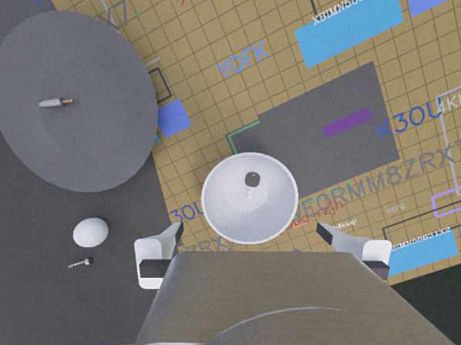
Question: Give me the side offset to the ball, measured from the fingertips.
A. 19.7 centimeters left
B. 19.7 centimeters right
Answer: A

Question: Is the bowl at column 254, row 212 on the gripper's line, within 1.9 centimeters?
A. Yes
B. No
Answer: B

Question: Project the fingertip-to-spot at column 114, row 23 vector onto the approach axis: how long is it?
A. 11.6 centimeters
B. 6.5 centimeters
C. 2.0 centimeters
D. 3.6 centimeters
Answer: A

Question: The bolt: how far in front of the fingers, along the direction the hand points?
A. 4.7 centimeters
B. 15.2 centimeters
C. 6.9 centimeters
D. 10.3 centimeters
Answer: D

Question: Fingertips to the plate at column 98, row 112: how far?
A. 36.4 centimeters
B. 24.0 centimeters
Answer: B

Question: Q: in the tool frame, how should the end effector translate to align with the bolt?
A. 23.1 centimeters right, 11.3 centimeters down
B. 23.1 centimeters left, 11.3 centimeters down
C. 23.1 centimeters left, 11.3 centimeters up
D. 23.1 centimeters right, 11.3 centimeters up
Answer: B

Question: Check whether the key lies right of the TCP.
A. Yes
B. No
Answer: A

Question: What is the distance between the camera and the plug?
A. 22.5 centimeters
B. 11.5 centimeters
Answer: A

